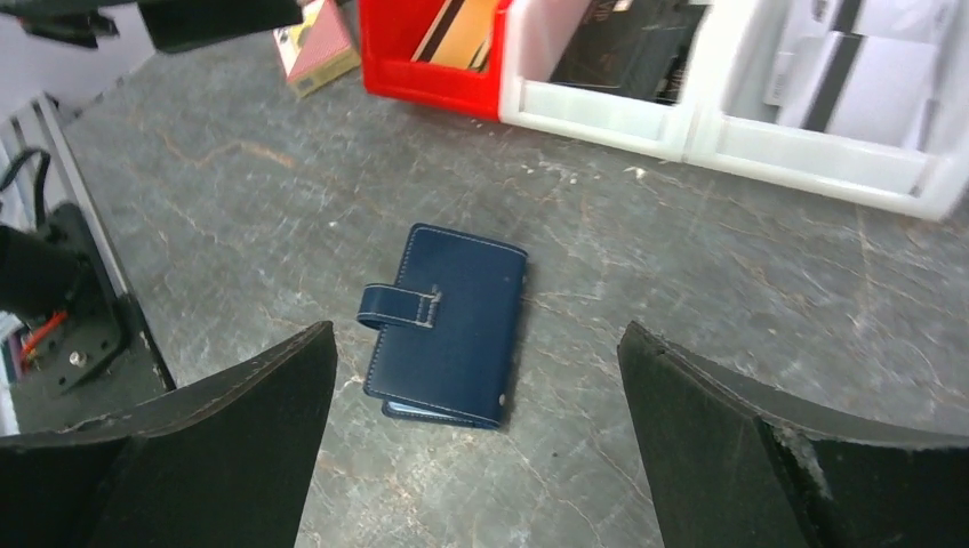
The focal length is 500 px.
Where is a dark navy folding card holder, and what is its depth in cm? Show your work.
Pixel: (442, 314)
Edge pixels: (358, 312), (516, 337)
Size in the image = sqrt((516 - 358)**2 + (337 - 312)**2) = 160 px
Physical size ~ 8.9 cm
Distance from the camera = focal length * physical size / size in the image = 500 * 8.9 / 160 = 27.8 cm
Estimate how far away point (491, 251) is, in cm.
29.1
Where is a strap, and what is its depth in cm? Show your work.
Pixel: (392, 305)
Edge pixels: (360, 306), (437, 306)
Size in the image = 437 - 360 = 77 px
Physical size ~ 4.3 cm
Distance from the camera = focal length * physical size / size in the image = 500 * 4.3 / 77 = 27.9 cm
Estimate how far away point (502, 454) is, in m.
0.269
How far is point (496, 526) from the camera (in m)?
0.255
